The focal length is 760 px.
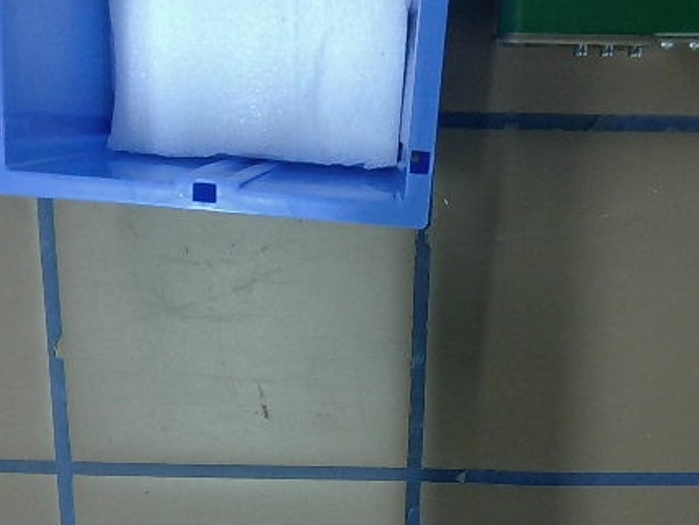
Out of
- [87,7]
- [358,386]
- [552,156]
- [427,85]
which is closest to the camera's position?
[427,85]

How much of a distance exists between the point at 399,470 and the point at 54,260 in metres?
0.27

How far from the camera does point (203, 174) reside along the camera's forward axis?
0.38 metres

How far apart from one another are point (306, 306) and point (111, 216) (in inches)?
5.34

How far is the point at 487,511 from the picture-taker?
0.52m

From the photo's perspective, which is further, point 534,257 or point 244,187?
point 534,257

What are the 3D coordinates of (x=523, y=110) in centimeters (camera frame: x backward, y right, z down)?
(-46.8, 10.7, -9.3)

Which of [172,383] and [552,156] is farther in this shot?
[172,383]

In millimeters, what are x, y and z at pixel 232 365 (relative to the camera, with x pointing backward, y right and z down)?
(-506, -78, 69)

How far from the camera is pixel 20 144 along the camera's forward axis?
35.8 centimetres

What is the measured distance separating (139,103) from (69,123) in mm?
48

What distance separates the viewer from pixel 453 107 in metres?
0.47

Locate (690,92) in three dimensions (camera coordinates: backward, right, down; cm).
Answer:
(-46.3, 20.9, -10.4)

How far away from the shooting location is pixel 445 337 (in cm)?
49.7

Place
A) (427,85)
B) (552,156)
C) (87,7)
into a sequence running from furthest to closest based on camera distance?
(552,156) > (87,7) > (427,85)

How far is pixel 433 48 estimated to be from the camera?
33.1 cm

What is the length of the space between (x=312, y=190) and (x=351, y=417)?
0.657 ft

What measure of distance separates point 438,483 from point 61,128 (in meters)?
0.33

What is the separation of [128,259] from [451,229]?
209mm

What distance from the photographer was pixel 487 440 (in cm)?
50.9

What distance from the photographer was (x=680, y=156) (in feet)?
1.54

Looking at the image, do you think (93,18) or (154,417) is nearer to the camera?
(93,18)

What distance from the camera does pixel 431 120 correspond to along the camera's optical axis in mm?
333
